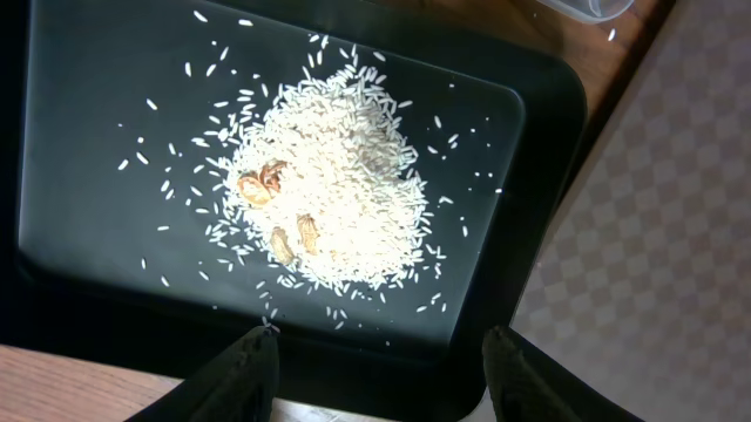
### What's the horizontal offset of the black tray at x=95, y=141 from the tool tip in this view (millimeters)?
144 millimeters left, more or less.

### Report the distance the black tray at x=95, y=141 lies ahead of the fingertips along the gripper's heading. (in millimeters)
Around 118 millimeters to go.

